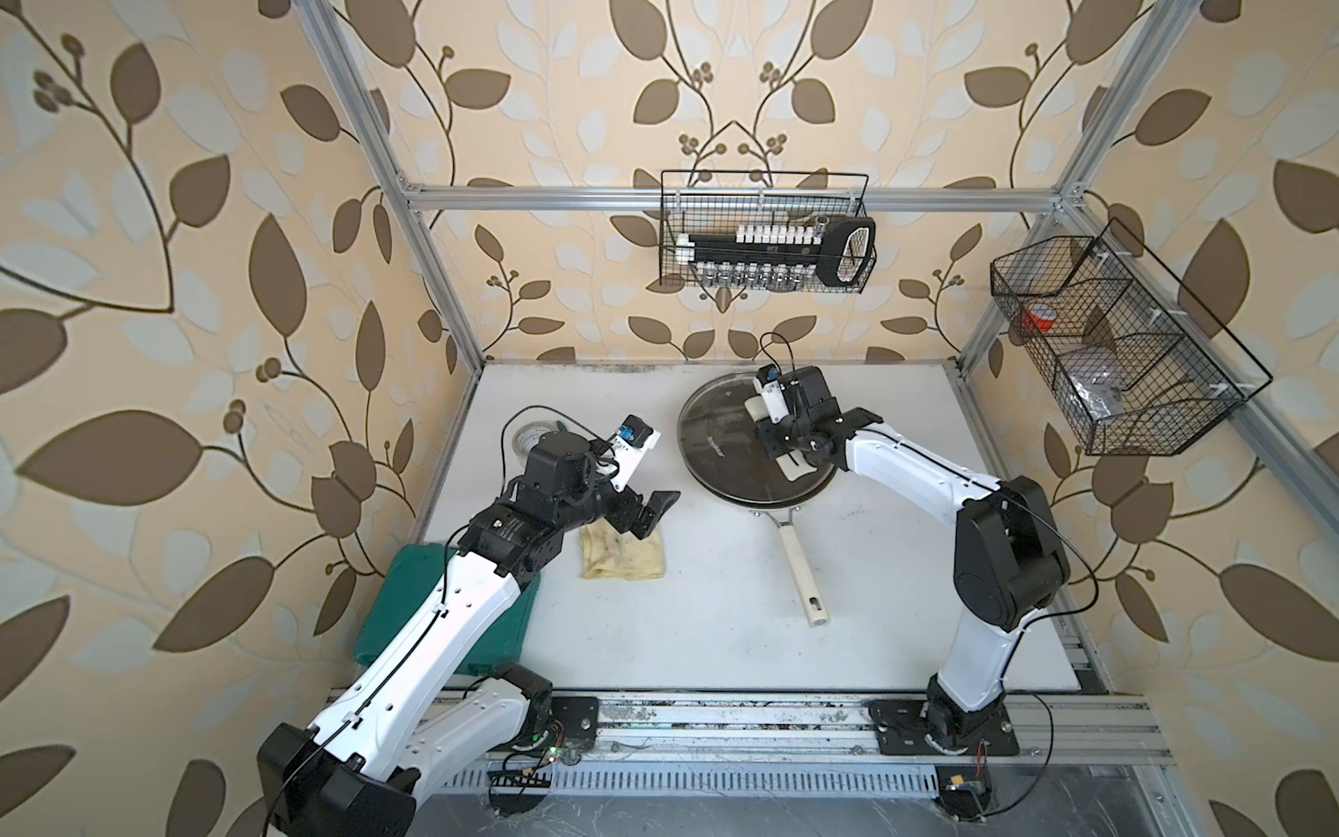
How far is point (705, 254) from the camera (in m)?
0.86
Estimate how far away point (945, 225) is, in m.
0.99
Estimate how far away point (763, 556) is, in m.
0.92
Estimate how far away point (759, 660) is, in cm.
82.4
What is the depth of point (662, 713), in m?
0.77
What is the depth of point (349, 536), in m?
0.82
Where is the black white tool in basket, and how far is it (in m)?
(758, 253), 0.847 m
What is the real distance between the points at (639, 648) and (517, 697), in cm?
25.4
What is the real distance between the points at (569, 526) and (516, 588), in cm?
10.4
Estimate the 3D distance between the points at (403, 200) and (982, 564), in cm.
105.2
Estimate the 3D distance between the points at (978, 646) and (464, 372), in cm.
115.2
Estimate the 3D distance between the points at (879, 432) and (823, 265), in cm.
36.2
